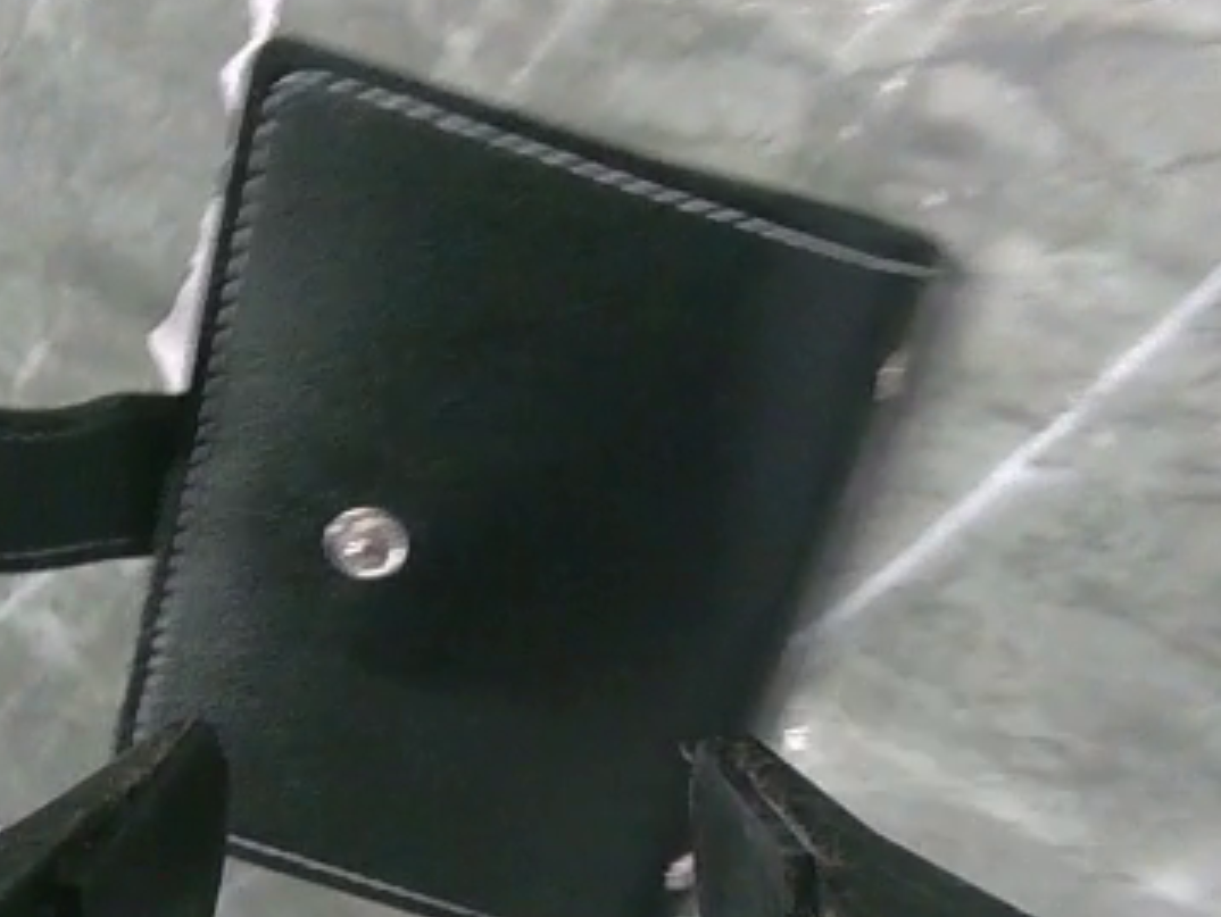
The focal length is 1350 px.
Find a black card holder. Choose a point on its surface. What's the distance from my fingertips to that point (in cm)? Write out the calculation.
Where the fingertips would meet: pixel (481, 742), depth ≈ 14.9 cm
Black card holder: pixel (540, 380), depth ≈ 15.1 cm
Forward = object depth − fingertip depth = 15.1 − 14.9 = 0.2 cm
Right of the fingertips ≈ 0.7 cm
Down from the fingertips ≈ -4.0 cm
Distance = √(forward² + right² + down²) = √(0.2² + 0.7² + (-4.0)²) = 4.1 cm
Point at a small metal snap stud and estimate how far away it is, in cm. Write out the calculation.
Location: (366, 547)
Edges: (322, 542), (407, 542)
Size in the image = 407 − 322 = 85 px
Real size ≈ 1.0 cm
Distance from the camera = focal length × real size / size in the image = 1350 × 1.0 / 85 = 15.9 cm
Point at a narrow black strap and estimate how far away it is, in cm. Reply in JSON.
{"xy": [32, 489], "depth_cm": 14.6}
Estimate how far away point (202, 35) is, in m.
0.20
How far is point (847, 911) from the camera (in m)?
0.09
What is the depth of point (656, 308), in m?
0.15
